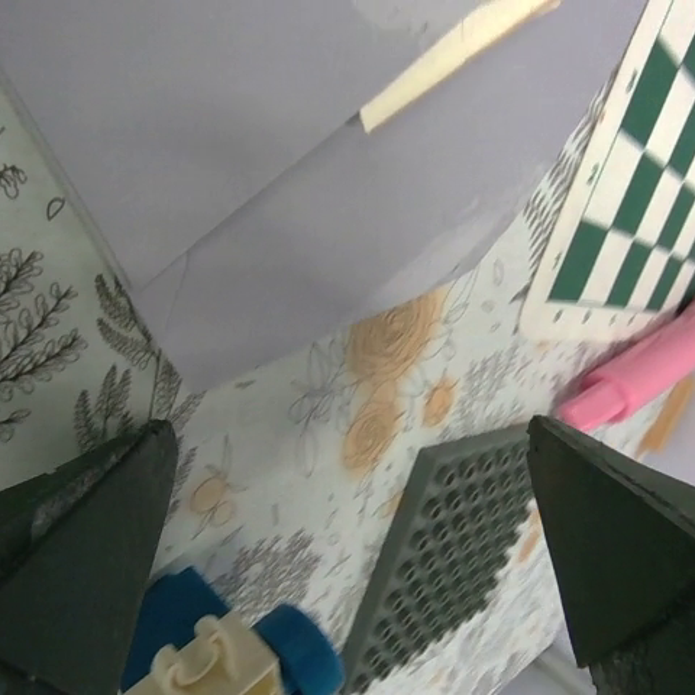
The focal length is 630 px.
If we only count the gripper's forward direction, how far is the dark grey studded plate at (461, 513) from the fingertips? Round it.
=> Roughly 5 cm
Lateral shift needed to align the end effector with the dark grey studded plate at (461, 513)? Round it.
=> 5 cm to the right
